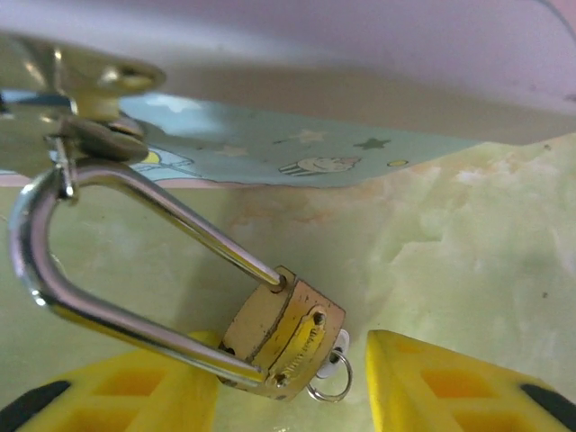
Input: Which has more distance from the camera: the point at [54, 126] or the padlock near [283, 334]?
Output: Looks like the padlock near [283, 334].
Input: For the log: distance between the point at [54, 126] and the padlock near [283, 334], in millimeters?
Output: Roughly 60 millimeters in a straight line.
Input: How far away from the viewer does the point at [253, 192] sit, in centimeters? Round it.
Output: Maybe 11 centimeters.
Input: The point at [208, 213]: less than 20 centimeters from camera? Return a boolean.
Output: true
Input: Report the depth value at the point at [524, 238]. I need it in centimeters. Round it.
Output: Roughly 16 centimeters.
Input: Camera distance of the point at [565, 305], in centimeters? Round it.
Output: About 17 centimeters.
